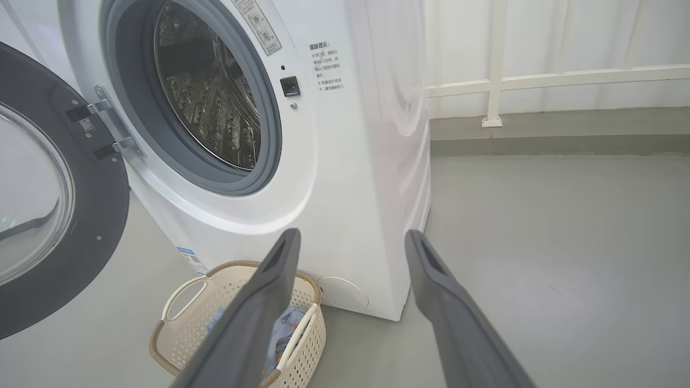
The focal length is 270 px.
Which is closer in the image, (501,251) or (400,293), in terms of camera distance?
(400,293)

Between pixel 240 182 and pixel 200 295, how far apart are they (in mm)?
277

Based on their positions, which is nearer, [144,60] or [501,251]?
[144,60]

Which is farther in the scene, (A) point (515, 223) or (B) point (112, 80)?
(A) point (515, 223)

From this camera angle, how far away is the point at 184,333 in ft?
1.738

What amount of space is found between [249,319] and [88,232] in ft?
1.991

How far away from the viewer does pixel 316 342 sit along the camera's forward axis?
472mm

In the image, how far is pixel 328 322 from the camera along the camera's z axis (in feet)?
1.918

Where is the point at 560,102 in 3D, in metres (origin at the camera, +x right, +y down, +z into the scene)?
(0.874, -0.458, 1.034)

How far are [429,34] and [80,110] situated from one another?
1.118m

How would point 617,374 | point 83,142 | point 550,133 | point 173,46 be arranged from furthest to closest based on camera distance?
point 550,133 > point 173,46 > point 83,142 > point 617,374

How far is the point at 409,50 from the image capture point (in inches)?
17.75

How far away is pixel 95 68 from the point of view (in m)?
0.439

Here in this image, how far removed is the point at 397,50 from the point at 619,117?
3.503 ft

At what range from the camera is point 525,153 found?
0.968 metres

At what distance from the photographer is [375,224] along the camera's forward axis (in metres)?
0.385

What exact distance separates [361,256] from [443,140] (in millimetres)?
822

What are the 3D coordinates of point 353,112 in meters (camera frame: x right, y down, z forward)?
(0.011, -0.116, 0.297)

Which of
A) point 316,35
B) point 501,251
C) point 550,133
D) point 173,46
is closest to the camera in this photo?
point 316,35

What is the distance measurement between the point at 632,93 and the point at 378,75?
4.036ft

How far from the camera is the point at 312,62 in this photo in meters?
0.281

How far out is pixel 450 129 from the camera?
1.117 metres

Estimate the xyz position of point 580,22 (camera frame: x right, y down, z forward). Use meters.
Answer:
(0.780, -0.637, 0.818)
